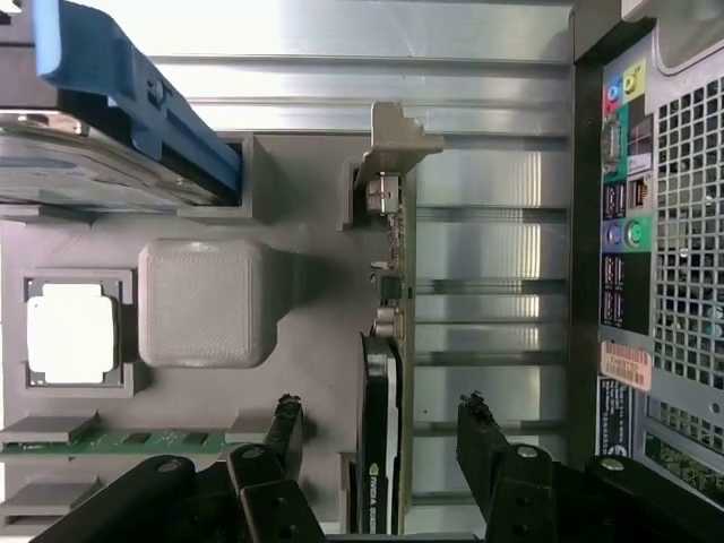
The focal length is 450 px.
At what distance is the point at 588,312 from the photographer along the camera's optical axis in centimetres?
23.0

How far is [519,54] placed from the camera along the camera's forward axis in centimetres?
24.0

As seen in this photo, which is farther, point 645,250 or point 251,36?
point 251,36

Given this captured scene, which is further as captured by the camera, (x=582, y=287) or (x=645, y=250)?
(x=582, y=287)

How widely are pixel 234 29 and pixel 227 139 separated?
0.084 metres

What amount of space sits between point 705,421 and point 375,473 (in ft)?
0.412

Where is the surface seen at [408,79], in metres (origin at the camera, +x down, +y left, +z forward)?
(-0.107, -0.026, 0.240)

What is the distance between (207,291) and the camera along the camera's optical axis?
0.315 feet

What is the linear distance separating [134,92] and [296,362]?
0.167 meters

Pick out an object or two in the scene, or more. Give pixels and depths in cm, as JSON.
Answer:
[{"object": "gpu", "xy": [385, 341], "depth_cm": 17.1}, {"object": "case", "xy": [669, 225], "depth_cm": 18.1}, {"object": "memory stick", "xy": [125, 441], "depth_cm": 22.0}, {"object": "silver metal bracket", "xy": [397, 141], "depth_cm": 11.6}, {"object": "hard drive", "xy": [80, 170], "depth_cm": 12.9}, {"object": "black heatsink block", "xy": [378, 453], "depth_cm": 16.4}]

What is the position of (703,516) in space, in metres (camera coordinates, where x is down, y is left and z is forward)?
(0.043, -0.061, 0.078)

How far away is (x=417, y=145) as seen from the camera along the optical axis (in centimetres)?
11.7

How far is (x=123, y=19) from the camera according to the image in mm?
236

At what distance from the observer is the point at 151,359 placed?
9.7 centimetres

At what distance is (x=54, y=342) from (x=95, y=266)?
1.65 inches

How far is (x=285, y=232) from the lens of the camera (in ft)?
0.774

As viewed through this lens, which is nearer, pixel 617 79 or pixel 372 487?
pixel 372 487

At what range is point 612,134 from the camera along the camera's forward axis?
214 millimetres
